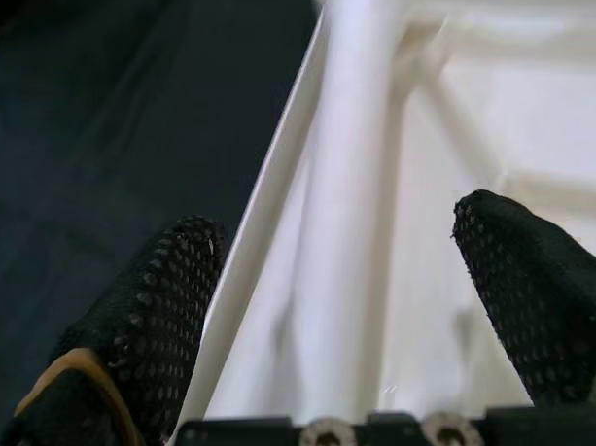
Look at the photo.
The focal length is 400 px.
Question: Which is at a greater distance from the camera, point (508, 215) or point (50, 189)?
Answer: point (50, 189)

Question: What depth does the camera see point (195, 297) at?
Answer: 0.082 meters

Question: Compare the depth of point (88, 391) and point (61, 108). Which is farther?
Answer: point (61, 108)

